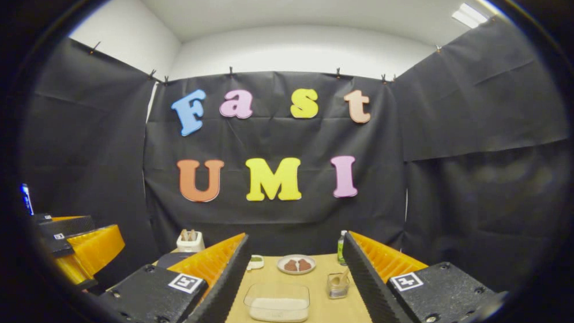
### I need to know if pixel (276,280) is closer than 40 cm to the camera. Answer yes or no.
No.

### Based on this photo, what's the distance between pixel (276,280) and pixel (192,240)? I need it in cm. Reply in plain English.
Between pixel (276,280) and pixel (192,240), the distance is 46.5 cm.

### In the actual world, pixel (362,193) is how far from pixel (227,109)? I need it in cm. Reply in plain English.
The Euclidean distance from pixel (362,193) to pixel (227,109) measures 112.9 cm.

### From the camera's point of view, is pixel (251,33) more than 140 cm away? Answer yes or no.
Yes.

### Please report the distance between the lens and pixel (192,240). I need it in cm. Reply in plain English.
The camera is separated from pixel (192,240) by 77.0 cm.

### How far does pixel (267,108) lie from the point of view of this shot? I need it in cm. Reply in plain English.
The distance from the camera to pixel (267,108) is 121.3 cm.

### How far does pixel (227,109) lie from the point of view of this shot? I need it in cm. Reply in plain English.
The distance between the lens and pixel (227,109) is 117.3 cm.

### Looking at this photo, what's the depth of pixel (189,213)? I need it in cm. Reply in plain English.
Pixel (189,213) appears at a camera distance of 104.1 cm.

